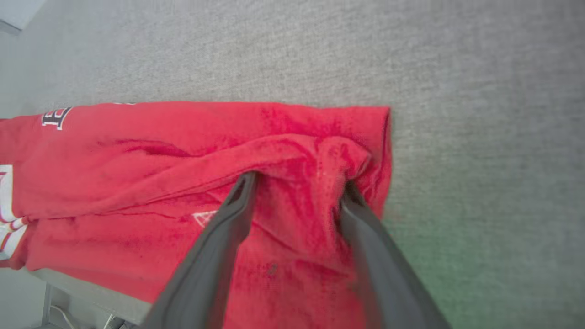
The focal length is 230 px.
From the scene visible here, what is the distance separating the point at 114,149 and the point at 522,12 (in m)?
0.233

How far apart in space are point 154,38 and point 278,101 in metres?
0.117

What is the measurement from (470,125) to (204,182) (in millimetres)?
124

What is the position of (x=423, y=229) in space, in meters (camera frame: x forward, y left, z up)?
(0.087, -0.052, -0.027)

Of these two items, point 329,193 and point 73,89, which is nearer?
point 329,193

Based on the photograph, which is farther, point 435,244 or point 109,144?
point 109,144

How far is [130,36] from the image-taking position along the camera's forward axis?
0.171m

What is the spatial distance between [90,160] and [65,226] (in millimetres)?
67

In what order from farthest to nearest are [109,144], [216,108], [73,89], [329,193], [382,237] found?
[73,89] > [109,144] > [216,108] > [329,193] > [382,237]

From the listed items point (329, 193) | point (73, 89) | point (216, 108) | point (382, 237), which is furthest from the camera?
point (73, 89)

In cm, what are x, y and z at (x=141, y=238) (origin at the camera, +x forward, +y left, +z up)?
(14.5, 9.9, -5.1)

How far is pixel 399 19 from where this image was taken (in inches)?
3.77

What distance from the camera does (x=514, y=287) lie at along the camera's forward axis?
0.245ft

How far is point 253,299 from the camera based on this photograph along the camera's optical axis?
11.1 centimetres

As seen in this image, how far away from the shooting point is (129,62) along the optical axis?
16.4 centimetres

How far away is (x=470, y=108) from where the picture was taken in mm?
84

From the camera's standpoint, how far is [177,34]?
0.148 m

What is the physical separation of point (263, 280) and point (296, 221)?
3.6cm

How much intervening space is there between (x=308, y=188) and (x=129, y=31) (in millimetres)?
193

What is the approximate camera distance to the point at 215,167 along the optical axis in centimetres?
11.8

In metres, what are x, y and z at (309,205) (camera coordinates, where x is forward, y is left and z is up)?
(0.102, -0.008, -0.020)

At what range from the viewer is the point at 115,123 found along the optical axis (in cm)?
15.2

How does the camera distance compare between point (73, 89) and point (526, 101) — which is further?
point (73, 89)
